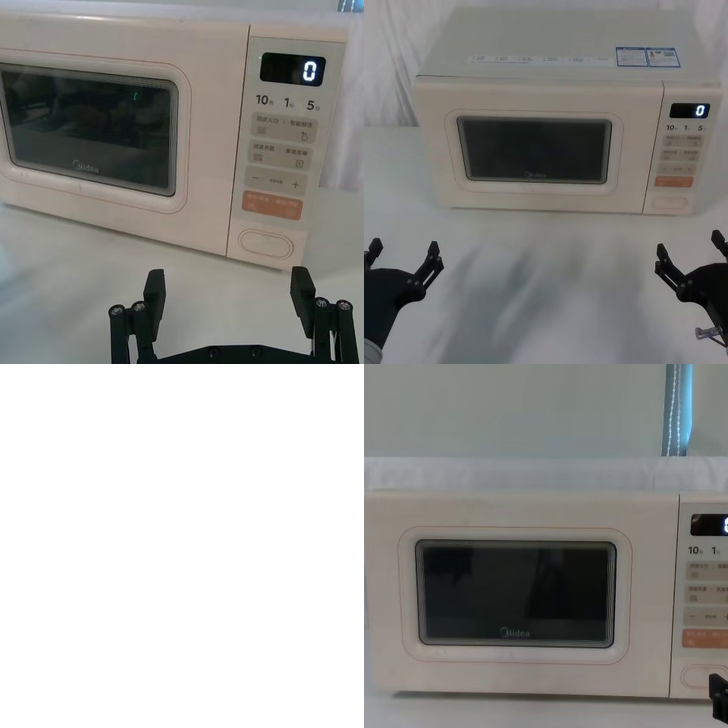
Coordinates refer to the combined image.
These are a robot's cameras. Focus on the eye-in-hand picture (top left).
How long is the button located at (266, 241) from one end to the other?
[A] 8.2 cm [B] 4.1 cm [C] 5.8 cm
[C]
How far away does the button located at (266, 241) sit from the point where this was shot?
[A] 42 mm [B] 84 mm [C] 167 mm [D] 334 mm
[D]
